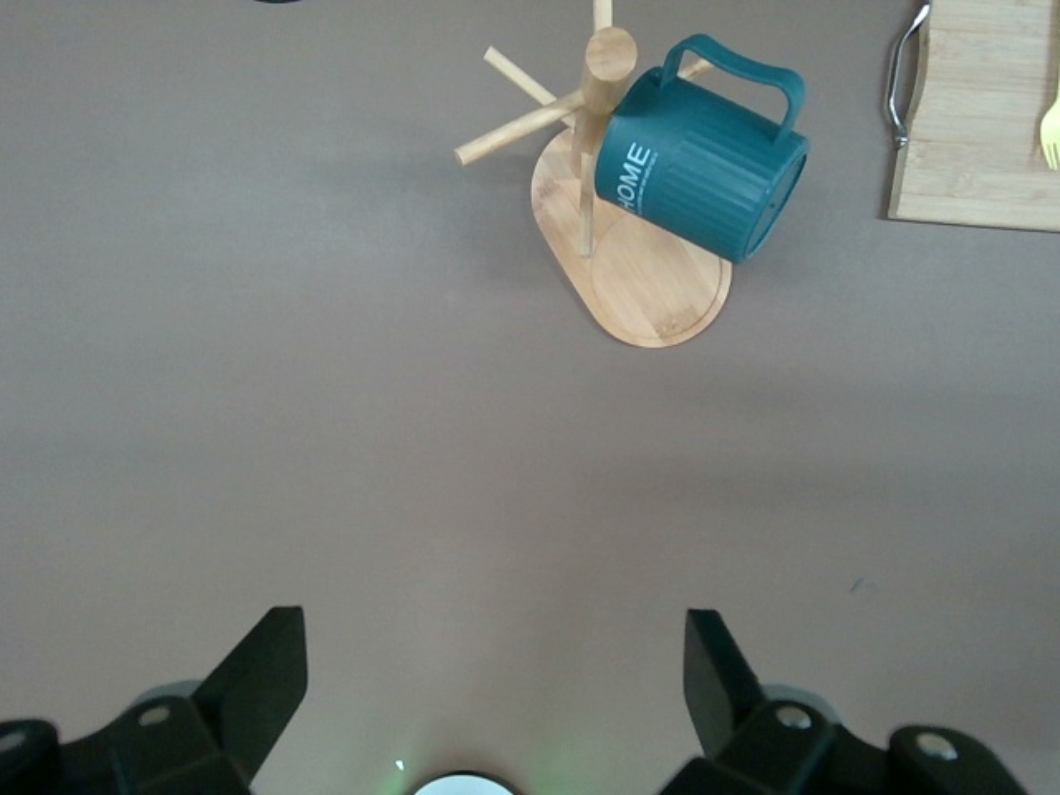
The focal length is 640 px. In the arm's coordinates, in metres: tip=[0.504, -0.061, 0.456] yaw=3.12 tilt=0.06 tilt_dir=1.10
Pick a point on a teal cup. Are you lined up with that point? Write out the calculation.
Teal cup: at (708, 169)
Spot straight below the gripper: (537, 400)
Offset right in the picture: about 0.100 m
Offset up in the picture: about 0.157 m
Picture right, in the arm's axes = (cos(yaw), sin(yaw)) = (cos(3.12), sin(3.12)) = (-1.000, 0.022)
Picture up, in the arm's axes = (-sin(yaw), cos(yaw)) = (-0.022, -1.000)
Move = offset right * picture right + offset up * picture up = 0.100 * (-1.000, 0.022) + 0.157 * (-0.022, -1.000) = (-0.103, -0.155) m
Goal = tip + move = (0.504, -0.061) + (-0.103, -0.155) = (0.401, -0.216) m
Distance to move = sqrt((-0.103)^2 + (-0.155)^2) = 0.186 m
Lined up (within 0.02 m)? 0.186 >= 0.02, so no
